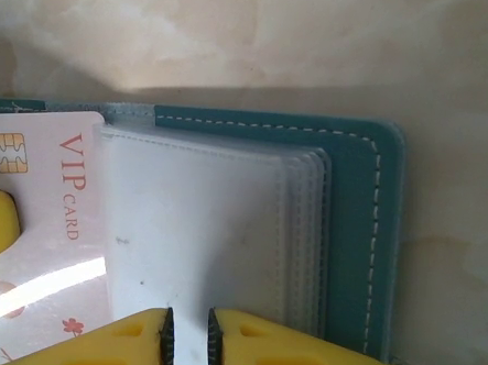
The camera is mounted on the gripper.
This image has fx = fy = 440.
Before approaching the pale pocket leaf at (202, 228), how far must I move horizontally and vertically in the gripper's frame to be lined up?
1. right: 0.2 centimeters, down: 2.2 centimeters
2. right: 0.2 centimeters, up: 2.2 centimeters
2
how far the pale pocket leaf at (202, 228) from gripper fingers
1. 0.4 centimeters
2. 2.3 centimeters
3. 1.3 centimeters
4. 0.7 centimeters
2
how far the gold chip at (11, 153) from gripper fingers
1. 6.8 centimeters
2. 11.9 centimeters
1
